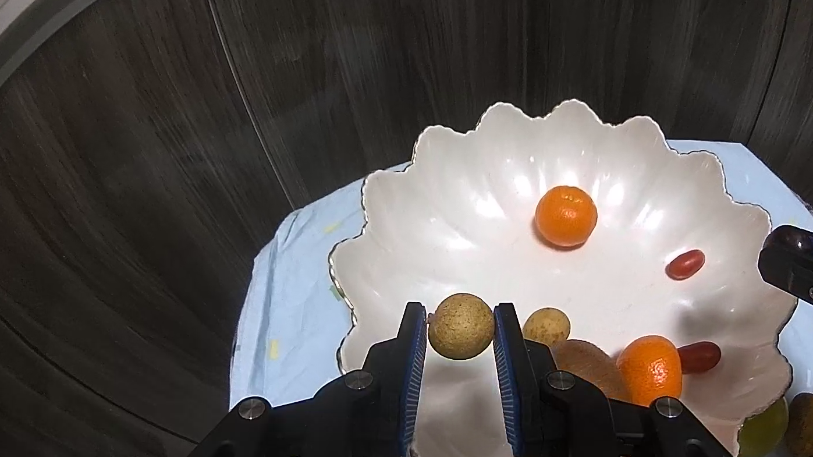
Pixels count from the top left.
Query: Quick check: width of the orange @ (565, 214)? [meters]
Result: 0.045 meters
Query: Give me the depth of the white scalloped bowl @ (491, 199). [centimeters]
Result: 27.3 centimeters
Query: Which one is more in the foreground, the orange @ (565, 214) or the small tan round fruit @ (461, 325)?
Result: the small tan round fruit
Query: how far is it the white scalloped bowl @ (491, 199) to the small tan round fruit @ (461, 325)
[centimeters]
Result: 17.4 centimeters
